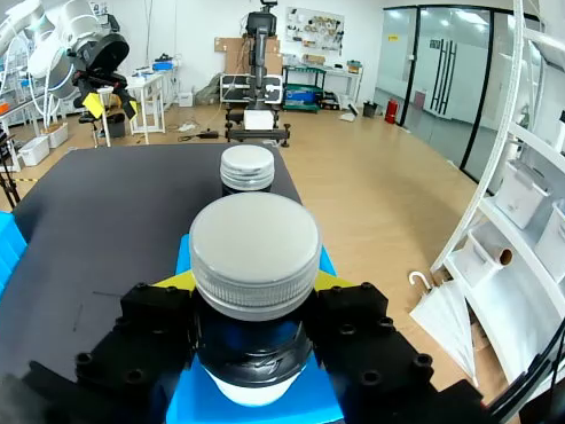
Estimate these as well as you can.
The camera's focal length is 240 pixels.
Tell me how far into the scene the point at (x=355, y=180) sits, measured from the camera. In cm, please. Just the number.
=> 211
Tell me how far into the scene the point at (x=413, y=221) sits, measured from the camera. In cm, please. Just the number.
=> 173
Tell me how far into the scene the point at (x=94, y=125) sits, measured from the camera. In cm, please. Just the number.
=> 182
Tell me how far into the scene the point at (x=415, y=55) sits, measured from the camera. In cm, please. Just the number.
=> 295
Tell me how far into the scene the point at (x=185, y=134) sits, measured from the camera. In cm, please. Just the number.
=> 253
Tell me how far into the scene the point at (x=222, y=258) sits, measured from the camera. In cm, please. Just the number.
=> 7
